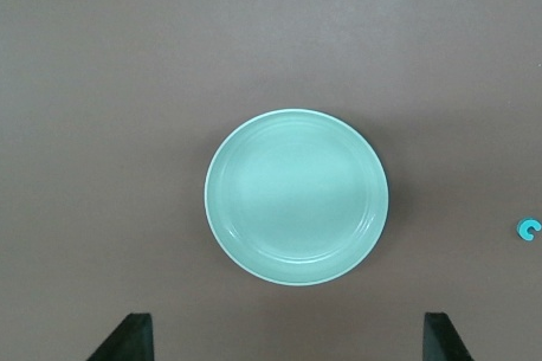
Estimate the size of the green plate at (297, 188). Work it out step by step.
Actual size ≈ 19.7 cm
Edge pixels: (205, 197), (387, 197)
Apparent size = 387 - 205 = 182 px
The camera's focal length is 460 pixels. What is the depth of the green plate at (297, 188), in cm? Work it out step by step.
Depth = focal length · actual size / apparent size = 460 · 19.7 / 182 = 49.8 cm
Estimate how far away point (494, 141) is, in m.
0.50
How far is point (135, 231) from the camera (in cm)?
53.1
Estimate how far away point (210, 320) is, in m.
0.55
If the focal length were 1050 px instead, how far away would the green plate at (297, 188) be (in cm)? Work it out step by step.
Depth = focal length · actual size / apparent size = 1050 · 19.7 / 182 = 113.7 cm
